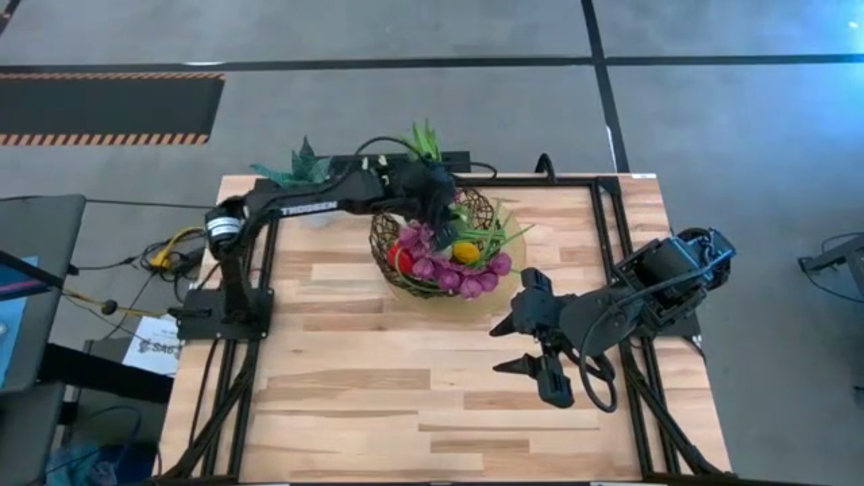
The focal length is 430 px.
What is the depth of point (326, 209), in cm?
73.2
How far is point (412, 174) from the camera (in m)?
0.751
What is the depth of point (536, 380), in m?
0.500
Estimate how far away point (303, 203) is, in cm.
70.1
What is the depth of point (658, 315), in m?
0.443
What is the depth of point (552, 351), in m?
0.531
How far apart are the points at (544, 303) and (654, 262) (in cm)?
12.5
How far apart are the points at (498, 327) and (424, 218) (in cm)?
32.9
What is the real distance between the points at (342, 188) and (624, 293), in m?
0.485
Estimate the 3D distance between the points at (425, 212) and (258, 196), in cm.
31.2
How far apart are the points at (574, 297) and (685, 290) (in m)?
0.119
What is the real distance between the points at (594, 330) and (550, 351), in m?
0.120
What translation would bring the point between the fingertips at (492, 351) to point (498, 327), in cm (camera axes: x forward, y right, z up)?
0.2, 1.0, 3.4
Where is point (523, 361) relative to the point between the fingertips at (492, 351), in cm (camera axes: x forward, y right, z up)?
-6.0, 3.1, 0.3
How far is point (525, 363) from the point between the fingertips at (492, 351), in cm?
7.8
